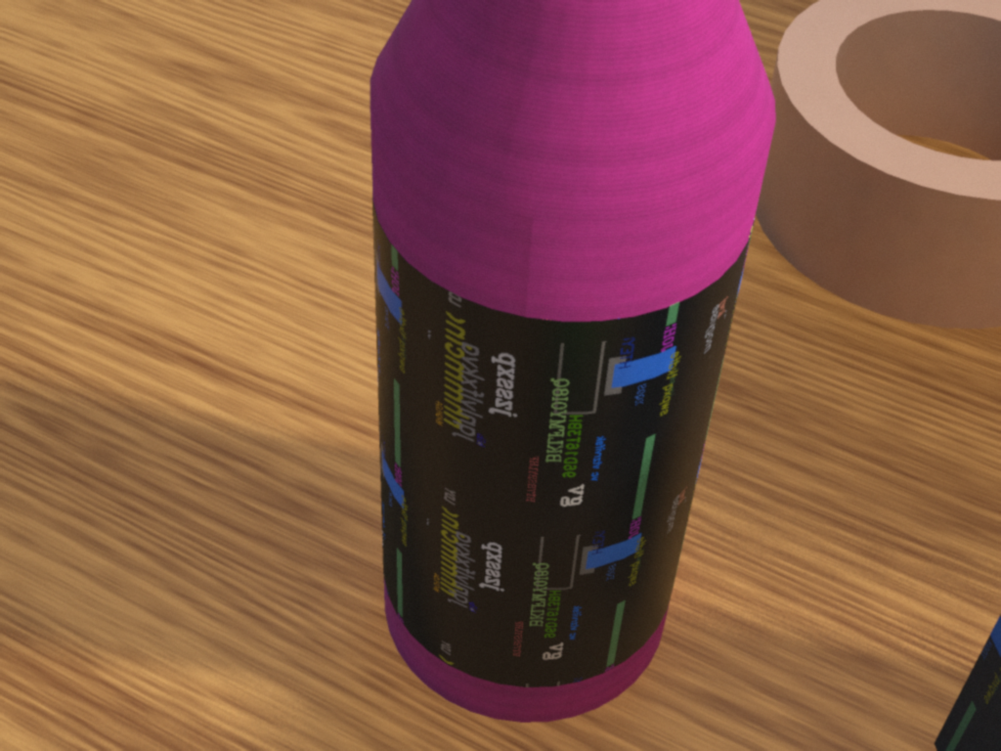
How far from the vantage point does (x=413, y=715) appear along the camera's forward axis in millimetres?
323

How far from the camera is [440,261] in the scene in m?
0.233

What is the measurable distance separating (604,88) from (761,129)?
0.109 ft

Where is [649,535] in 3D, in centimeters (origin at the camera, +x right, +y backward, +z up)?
(3.0, -28.5, -3.2)

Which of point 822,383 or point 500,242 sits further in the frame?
point 822,383

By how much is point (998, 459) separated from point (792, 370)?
60 millimetres

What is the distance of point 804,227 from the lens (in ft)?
1.385

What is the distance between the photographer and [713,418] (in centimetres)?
39.0

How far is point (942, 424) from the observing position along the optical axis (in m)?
0.391

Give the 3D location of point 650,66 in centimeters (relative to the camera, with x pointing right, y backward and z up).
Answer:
(2.2, -21.1, 4.5)

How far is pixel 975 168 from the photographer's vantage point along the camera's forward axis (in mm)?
392

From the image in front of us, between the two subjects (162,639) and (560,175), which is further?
(162,639)

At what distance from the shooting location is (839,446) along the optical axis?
384 mm

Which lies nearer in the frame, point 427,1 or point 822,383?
point 427,1

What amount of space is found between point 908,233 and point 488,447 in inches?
7.44

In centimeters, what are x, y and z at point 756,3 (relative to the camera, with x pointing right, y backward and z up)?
(9.5, -53.5, 13.9)

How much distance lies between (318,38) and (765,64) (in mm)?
159

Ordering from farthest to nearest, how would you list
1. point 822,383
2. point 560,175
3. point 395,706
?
point 822,383 > point 395,706 > point 560,175

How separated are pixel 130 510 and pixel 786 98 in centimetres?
21.6

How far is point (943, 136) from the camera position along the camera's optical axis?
0.479m

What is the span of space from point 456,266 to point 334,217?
8.53 inches

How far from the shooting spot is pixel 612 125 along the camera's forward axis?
212 mm

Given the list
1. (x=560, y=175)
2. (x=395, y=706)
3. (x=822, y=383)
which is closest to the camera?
(x=560, y=175)
